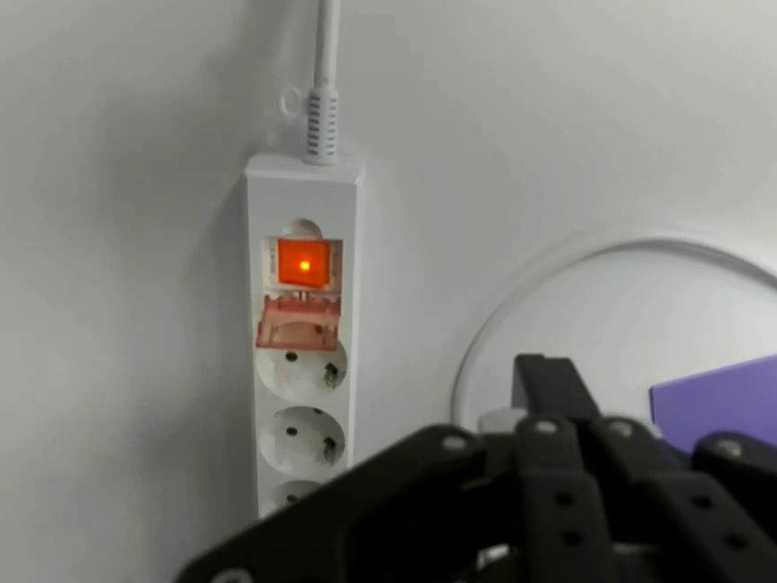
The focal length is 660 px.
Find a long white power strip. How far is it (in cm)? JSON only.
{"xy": [305, 197], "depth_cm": 26.7}
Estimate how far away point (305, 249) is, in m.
0.281
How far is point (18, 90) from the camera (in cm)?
28.0
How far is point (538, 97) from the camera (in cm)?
29.8
